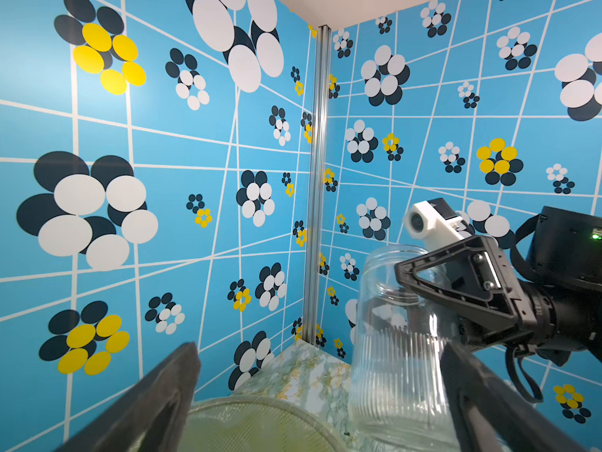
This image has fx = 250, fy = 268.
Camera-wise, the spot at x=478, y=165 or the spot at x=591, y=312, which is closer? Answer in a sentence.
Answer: Of the spot at x=478, y=165 and the spot at x=591, y=312, the camera is closer to the spot at x=591, y=312.
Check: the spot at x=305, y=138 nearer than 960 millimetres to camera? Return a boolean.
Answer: True
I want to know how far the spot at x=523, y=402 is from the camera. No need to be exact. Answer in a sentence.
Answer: The picture puts the spot at x=523, y=402 at a depth of 63 millimetres.
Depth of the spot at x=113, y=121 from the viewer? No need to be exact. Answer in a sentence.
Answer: In camera coordinates, the spot at x=113, y=121 has a depth of 393 millimetres.
